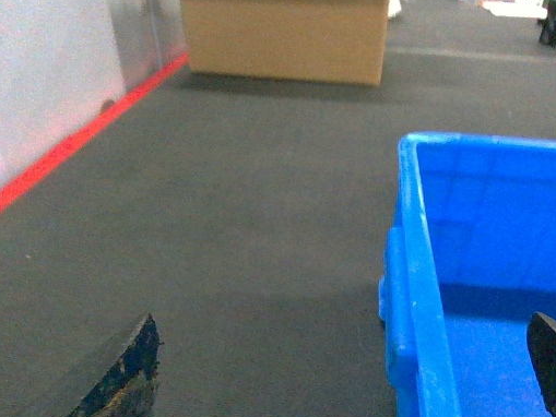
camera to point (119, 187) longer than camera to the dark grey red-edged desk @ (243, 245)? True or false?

true

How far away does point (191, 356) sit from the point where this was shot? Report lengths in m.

Looks like 0.395m.

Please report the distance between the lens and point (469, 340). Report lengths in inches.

I'd say 15.2in.

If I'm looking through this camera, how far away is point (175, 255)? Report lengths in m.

It's about 0.520m away.

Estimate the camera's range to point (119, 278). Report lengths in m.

0.488m, roughly.

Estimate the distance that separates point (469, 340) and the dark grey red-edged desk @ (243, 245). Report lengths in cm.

Roughly 27.2cm.

